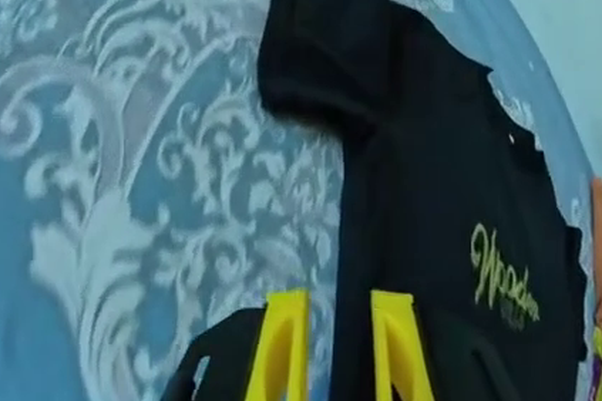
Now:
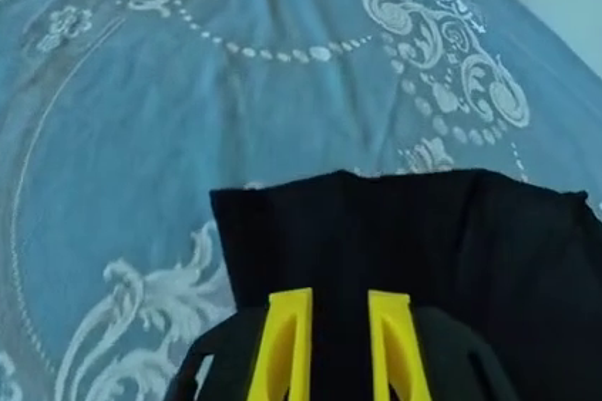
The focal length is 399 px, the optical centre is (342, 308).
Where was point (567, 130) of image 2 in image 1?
[480, 29]
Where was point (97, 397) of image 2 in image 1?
[120, 39]
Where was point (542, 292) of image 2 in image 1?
[447, 115]
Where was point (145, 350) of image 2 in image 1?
[164, 21]
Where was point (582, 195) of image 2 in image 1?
[485, 70]
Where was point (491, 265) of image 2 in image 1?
[411, 77]
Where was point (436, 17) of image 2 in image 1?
out of view
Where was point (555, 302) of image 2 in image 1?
[456, 126]
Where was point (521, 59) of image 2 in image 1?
out of view
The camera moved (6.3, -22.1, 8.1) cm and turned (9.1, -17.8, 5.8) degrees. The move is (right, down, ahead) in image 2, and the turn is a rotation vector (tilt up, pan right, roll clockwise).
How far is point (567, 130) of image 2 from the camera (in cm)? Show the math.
Same point in image 1: (480, 29)
Lens distortion: too large to triangulate
Depth by eye ≈ 63.0 cm
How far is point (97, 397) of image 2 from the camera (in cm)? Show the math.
Same point in image 1: (120, 39)
Lens distortion: too large to triangulate
Depth by eye ≈ 24.7 cm
